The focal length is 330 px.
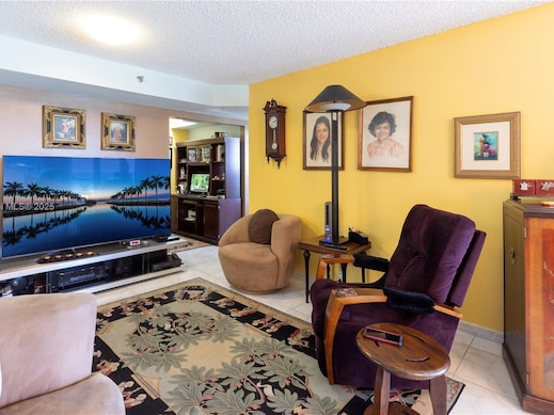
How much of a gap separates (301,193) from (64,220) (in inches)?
103

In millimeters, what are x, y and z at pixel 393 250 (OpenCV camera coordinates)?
(1083, 400, 3129)

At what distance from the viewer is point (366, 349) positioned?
1524 millimetres

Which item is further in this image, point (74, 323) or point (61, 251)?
point (61, 251)

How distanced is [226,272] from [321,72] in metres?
2.40

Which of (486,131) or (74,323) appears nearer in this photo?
(74,323)

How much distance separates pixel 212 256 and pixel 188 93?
238 cm

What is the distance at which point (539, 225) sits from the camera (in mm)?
1846

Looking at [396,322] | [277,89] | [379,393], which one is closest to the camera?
[379,393]

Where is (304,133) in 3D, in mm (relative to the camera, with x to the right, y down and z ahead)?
(306, -830, 3708)

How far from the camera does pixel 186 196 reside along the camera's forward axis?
20.5 feet

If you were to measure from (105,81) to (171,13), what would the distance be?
1452mm

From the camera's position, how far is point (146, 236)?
161 inches

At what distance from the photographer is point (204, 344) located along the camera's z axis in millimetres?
2444

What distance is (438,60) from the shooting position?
279 centimetres

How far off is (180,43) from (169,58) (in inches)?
18.3

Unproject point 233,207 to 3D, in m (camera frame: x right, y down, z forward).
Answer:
(-0.79, 0.00, 5.78)

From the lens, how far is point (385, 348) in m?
1.54

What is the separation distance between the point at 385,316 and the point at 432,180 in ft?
4.65

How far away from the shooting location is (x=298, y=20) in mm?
2528

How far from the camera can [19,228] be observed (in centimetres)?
314

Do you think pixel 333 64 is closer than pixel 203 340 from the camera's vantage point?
No

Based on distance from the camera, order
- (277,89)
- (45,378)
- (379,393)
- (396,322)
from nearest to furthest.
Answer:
(45,378), (379,393), (396,322), (277,89)
